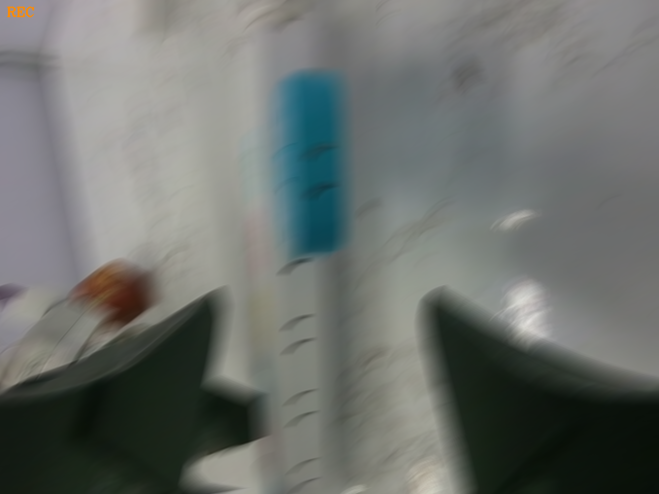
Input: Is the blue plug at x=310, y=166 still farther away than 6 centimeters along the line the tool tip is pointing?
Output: no
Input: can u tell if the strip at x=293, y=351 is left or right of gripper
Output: The strip at x=293, y=351 lies to the gripper's left.
